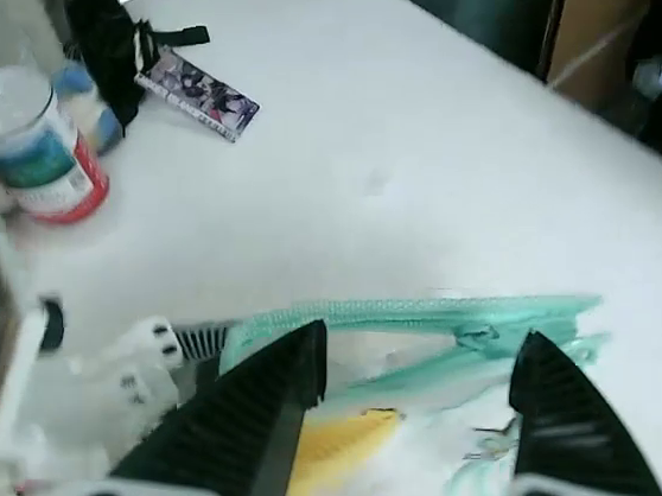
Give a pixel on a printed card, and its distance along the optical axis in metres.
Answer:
[198, 93], 0.492 metres

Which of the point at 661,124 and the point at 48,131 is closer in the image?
the point at 48,131

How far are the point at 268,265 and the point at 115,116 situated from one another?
7.52 inches

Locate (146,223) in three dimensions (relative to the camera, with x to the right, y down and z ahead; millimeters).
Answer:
(-148, -19, 440)

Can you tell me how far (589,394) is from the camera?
10.3 cm

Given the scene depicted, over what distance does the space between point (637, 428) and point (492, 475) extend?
9.9 cm

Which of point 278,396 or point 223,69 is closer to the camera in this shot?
point 278,396

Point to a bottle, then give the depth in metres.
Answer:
[26, 145], 0.336 metres

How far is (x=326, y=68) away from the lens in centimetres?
53.2

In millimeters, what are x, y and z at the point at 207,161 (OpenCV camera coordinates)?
(-107, -75, 472)

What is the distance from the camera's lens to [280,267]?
41.1 cm

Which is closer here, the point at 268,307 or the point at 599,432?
the point at 599,432

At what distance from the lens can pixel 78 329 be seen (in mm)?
393

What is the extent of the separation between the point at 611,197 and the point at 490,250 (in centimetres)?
11.7

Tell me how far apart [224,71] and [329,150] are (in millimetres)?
146

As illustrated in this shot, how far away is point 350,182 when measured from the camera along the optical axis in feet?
1.49

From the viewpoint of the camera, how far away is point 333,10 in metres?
0.58

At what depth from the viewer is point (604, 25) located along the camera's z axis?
111.6 centimetres

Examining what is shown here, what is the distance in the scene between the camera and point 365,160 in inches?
18.33
